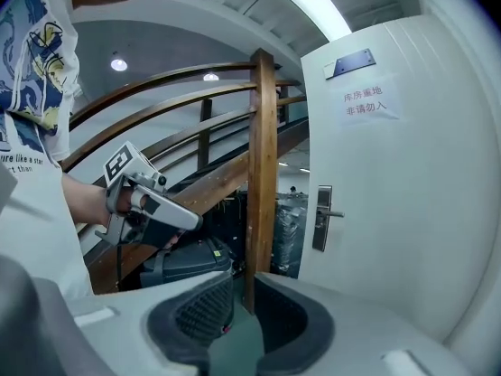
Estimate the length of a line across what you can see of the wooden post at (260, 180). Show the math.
Physical span ≈ 19.4 cm
Edges: (248, 180), (276, 181)
Apparent span = sqrt((276 - 248)^2 + (181 - 180)^2) = 28 px
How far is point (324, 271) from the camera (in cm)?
58.8
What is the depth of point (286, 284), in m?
0.081
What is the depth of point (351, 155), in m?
0.468
